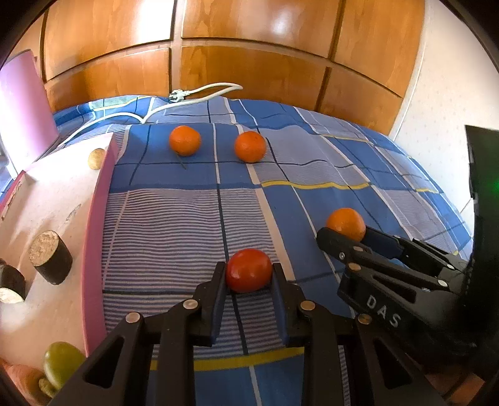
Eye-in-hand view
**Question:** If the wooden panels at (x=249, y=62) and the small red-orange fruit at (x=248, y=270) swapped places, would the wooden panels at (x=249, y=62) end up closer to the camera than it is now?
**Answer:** yes

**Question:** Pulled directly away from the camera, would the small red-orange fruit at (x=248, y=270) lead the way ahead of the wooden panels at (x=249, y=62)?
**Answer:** no

